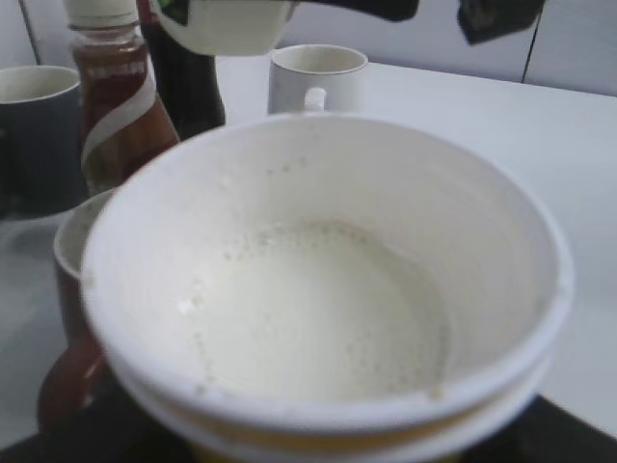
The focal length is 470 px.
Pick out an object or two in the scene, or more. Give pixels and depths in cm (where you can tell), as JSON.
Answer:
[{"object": "cup", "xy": [328, 183]}, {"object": "coffee bottle", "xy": [116, 95], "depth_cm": 24.4}]

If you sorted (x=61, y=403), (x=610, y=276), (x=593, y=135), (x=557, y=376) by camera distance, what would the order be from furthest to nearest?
(x=593, y=135)
(x=610, y=276)
(x=557, y=376)
(x=61, y=403)

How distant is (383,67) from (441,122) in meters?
0.208

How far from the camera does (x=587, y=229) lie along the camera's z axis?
0.348 metres

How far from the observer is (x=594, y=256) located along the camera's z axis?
0.320 meters

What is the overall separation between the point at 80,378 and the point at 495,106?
54.8 cm

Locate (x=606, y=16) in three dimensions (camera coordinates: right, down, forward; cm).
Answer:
(37.9, -25.2, 60.6)

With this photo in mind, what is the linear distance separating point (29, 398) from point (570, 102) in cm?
63.0

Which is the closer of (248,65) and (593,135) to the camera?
(593,135)

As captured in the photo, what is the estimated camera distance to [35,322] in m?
0.256

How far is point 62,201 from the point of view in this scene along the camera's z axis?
1.118 ft

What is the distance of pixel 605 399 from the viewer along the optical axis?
22.4cm

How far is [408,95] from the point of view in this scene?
588 millimetres

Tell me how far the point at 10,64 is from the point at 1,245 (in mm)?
170

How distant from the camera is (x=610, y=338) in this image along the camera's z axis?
0.851 feet

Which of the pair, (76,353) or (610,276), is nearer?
(76,353)

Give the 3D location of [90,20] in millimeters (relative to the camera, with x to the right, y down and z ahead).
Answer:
(-105, -93, 229)

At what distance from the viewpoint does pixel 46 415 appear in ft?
0.501
